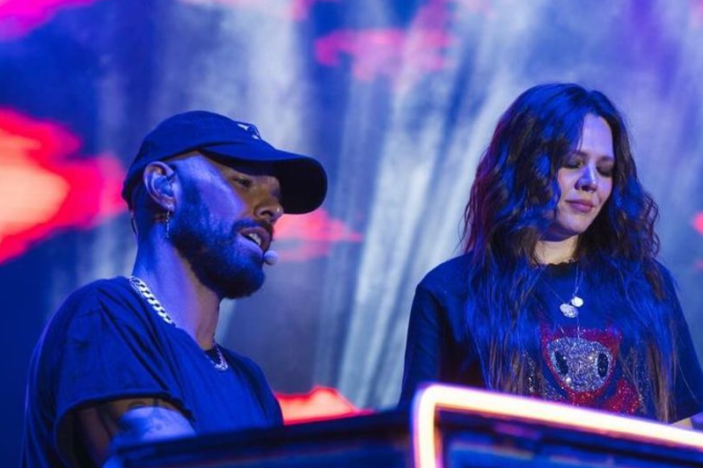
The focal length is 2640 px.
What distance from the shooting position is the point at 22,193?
10067 mm

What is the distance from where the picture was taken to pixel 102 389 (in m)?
3.90

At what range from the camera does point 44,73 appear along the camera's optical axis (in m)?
10.2

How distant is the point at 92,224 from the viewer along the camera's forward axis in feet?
33.6

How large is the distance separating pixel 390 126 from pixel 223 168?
6.30 metres

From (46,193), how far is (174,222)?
17.6 ft

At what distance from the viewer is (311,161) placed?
16.6 feet

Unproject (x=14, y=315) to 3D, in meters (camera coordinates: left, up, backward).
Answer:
(1.26, -0.30, -9.89)

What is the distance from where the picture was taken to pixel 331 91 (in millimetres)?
11100

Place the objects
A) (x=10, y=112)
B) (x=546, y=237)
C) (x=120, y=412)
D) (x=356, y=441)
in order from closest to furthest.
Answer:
(x=356, y=441) < (x=120, y=412) < (x=546, y=237) < (x=10, y=112)

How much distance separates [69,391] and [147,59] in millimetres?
6650

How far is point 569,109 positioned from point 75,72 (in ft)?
15.3

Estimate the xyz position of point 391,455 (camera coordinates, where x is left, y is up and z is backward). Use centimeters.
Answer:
(-4, -21, -251)

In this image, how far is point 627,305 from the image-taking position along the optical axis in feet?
18.3

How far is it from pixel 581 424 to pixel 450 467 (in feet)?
0.81

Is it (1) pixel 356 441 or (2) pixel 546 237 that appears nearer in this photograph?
(1) pixel 356 441

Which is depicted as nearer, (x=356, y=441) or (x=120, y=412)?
(x=356, y=441)

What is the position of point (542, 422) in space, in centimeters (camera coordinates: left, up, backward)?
(-19, -19, -264)

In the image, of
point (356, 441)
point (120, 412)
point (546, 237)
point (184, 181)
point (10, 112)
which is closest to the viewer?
point (356, 441)

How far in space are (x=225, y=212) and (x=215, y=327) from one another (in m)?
0.22

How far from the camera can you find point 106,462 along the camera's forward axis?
12.2 ft

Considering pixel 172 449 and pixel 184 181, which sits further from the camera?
pixel 184 181

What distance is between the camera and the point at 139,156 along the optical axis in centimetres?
507
